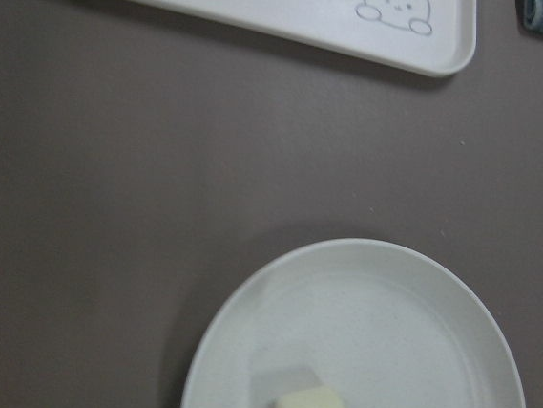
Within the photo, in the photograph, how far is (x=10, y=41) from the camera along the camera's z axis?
0.859 feet

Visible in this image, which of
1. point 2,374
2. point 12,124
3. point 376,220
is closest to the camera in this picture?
point 2,374

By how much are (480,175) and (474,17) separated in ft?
0.390

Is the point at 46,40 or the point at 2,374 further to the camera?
the point at 46,40

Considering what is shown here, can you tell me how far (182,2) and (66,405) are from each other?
24.3cm

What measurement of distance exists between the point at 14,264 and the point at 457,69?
306 mm

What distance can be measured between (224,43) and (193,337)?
0.604 feet

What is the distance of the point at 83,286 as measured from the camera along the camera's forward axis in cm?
24.3

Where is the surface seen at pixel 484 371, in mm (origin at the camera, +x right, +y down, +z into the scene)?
(129, 102, 265)

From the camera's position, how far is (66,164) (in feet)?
0.835

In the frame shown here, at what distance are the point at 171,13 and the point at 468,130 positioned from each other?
0.218 m

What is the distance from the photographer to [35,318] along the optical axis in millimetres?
235

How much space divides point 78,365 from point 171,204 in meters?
0.098

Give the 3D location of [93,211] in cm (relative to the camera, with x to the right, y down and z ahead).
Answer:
(-10.0, 0.4, 25.2)

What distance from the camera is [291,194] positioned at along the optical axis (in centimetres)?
27.8

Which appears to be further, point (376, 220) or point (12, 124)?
point (376, 220)

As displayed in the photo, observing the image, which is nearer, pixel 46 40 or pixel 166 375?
pixel 166 375

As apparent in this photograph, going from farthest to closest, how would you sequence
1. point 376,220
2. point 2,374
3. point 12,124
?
point 376,220 > point 12,124 > point 2,374

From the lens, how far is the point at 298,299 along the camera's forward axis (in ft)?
0.845

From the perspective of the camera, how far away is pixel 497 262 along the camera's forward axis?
0.299 m

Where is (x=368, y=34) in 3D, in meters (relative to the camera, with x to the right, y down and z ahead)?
(0.068, -0.118, 0.310)

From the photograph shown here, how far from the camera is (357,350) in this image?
0.261 m

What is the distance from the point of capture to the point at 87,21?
0.274 m
